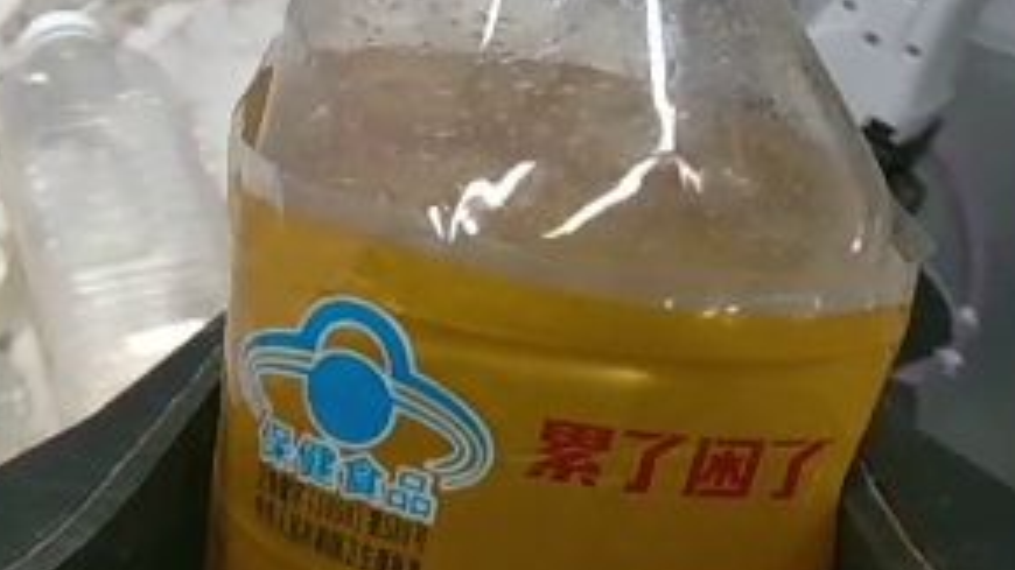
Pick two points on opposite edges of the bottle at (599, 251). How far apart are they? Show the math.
Real size ≈ 5.0 cm
Edges: (235, 233), (909, 268)
Apparent size = √((909 - 235)² + (268 - 233)²) = 675 px
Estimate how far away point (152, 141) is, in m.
0.601
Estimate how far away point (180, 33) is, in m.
0.751
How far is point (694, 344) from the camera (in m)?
0.090
